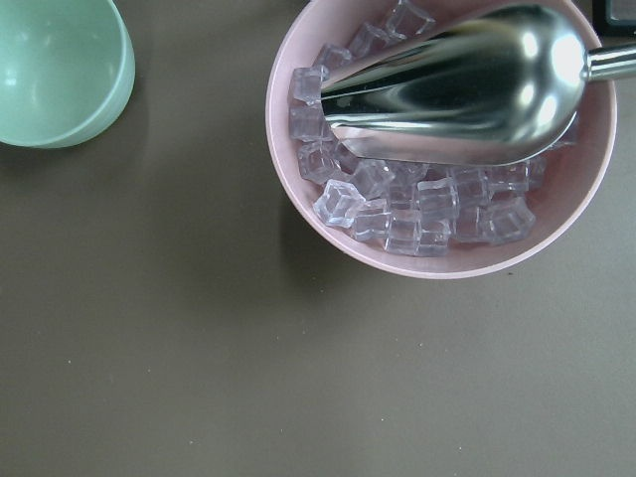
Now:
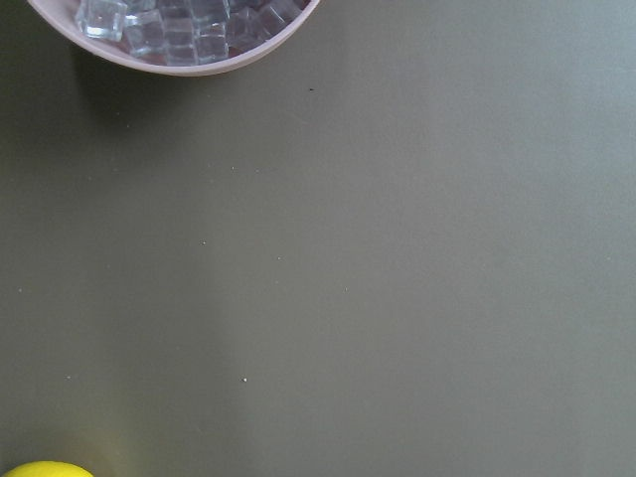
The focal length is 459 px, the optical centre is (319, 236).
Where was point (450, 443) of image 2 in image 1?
out of view
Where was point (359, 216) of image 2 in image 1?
[553, 413]
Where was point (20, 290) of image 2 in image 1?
[191, 442]
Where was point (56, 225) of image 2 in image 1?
[238, 379]
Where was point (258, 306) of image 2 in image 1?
out of view
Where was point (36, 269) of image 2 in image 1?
[210, 422]
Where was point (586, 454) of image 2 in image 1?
out of view
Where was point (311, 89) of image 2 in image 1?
[509, 274]
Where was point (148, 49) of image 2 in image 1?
[369, 232]
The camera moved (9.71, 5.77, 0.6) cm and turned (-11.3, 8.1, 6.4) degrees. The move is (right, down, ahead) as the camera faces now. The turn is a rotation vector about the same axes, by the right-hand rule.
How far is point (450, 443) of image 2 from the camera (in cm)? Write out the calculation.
Match in image 1: out of view, so can't triangulate
Depth: about 38.4 cm
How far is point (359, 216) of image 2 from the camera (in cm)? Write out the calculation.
Match in image 1: (553, 413)
Lens distortion: small
Corrected for the turn = (553, 413) rotated by (11.3, -8.1, -6.4) degrees = (479, 288)
Shift in x = 479 - 359 = 120 px
Pixels from centre = 479 - 319 = 160 px
Depth = (focal length * move right - pixels from centre * move ahead) / shift = (459 * 9.71 - 160 * 0.6) / 120 = (4456.89 - 96) / 120 = 4360.89 / 120 = 36.3 cm
